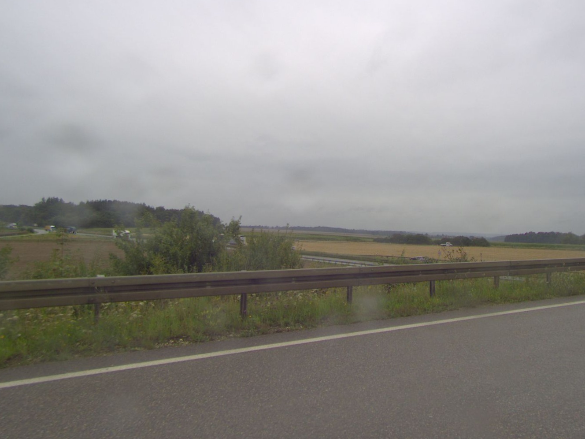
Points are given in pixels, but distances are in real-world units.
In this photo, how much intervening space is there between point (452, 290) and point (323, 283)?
9.67ft

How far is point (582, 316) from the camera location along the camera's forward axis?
6771 millimetres

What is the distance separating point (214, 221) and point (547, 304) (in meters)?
8.25

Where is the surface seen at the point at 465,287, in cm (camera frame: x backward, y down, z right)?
(-847, 127, 337)

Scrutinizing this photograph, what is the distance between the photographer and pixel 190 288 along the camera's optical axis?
5.64 m

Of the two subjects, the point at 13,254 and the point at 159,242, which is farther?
the point at 13,254

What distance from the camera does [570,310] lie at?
7.33 meters

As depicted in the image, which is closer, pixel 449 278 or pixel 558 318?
pixel 558 318

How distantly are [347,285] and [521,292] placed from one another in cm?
411

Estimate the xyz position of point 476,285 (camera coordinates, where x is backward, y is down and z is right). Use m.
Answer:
(-8.44, 1.22, 3.56)

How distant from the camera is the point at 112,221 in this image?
11617mm

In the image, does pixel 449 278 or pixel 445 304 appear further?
pixel 449 278

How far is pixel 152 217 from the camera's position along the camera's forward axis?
39.0 feet

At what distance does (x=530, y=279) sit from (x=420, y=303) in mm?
4277

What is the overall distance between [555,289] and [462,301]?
3195 mm

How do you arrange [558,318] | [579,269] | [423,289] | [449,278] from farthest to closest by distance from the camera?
[579,269] > [449,278] > [423,289] > [558,318]

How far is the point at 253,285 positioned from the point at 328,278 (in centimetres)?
136

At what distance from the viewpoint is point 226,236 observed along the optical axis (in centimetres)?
1134

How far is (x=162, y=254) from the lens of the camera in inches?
441

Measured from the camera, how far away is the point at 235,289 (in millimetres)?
5960

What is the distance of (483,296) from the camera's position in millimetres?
8431

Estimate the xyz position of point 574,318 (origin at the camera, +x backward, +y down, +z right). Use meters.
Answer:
(-6.58, 1.43, 4.24)

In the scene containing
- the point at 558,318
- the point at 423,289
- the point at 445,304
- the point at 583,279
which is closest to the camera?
the point at 558,318
